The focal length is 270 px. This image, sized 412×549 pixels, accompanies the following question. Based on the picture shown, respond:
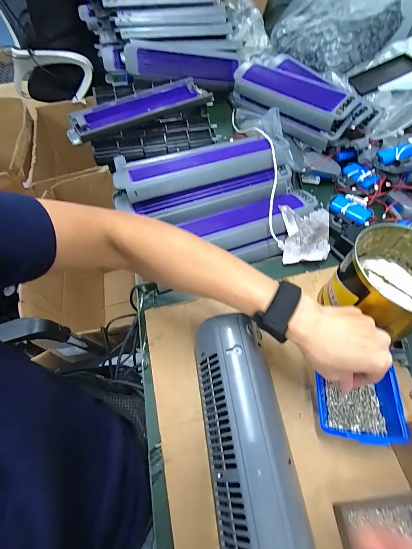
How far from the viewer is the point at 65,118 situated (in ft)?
3.361

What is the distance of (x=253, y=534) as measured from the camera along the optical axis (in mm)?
222

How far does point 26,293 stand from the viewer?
68.1 cm

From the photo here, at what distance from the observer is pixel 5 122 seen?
120.2 centimetres

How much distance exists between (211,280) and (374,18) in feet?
2.504

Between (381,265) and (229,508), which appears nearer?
(229,508)

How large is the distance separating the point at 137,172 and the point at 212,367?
323 millimetres

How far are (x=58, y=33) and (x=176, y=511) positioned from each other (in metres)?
1.538

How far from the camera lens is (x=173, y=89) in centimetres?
53.4

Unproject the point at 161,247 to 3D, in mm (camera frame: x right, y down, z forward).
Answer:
(-43, -27, 269)

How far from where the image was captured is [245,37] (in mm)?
706

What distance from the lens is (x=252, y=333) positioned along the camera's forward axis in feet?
1.056

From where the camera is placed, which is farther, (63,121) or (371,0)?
(63,121)

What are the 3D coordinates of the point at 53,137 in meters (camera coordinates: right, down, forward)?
(-0.597, -0.542, 1.083)

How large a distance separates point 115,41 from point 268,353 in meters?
0.776

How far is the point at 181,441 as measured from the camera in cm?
32.4

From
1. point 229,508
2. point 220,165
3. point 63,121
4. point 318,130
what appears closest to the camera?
point 229,508

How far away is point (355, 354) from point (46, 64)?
132.2 centimetres

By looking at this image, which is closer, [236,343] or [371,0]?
[236,343]

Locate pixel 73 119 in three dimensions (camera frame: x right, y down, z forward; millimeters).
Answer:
(-239, -282, 496)

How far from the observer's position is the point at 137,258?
10.72 inches

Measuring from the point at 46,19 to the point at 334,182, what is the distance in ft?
4.275

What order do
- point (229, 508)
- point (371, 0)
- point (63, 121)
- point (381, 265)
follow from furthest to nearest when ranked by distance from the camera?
point (63, 121) → point (371, 0) → point (381, 265) → point (229, 508)
